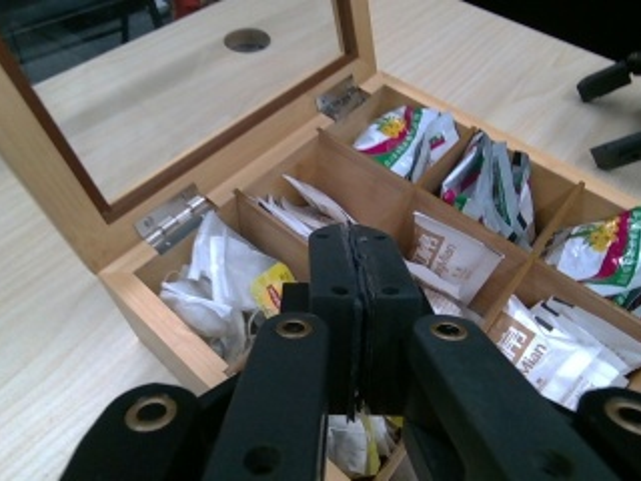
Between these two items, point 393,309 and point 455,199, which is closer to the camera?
point 393,309

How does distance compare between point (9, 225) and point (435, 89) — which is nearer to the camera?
point (9, 225)

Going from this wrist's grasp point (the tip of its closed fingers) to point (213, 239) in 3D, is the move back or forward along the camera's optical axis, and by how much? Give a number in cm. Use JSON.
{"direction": "forward", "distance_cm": 10.3}

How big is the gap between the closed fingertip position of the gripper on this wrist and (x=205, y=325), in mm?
102

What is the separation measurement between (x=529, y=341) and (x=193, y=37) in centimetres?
22.4

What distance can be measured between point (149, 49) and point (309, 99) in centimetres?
10.1

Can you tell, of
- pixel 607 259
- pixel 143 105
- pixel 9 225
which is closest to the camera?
pixel 143 105

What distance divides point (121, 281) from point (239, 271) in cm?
5.4

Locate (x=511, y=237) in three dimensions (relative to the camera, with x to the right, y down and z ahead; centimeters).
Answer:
(9.8, -0.2, 22.5)

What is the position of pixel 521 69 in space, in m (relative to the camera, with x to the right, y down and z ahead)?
(0.208, -0.178, 0.453)

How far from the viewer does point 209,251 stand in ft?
0.70

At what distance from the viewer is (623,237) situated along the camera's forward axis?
23.1cm

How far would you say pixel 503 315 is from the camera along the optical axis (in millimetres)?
214

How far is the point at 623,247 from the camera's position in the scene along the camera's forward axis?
0.23 meters

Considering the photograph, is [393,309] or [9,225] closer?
[393,309]

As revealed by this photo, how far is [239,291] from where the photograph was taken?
0.20m

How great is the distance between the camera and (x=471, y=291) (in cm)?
24.6

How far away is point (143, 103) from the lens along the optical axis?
0.20 m

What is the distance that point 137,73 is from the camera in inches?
7.84

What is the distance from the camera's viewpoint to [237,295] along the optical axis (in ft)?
0.66

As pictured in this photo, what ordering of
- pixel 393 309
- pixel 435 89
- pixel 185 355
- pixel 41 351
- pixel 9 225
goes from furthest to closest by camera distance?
pixel 435 89
pixel 9 225
pixel 41 351
pixel 185 355
pixel 393 309

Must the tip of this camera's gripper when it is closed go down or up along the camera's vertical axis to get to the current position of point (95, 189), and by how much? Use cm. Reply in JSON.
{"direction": "up", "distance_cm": 3.0}

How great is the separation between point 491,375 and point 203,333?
0.503 ft

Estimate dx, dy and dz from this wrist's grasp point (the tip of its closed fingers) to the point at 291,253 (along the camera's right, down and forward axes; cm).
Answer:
(-2.2, -0.1, 11.5)

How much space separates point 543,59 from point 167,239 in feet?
1.47

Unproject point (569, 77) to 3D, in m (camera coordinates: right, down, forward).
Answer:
(0.256, -0.168, 0.449)

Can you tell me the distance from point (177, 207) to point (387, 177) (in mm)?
117
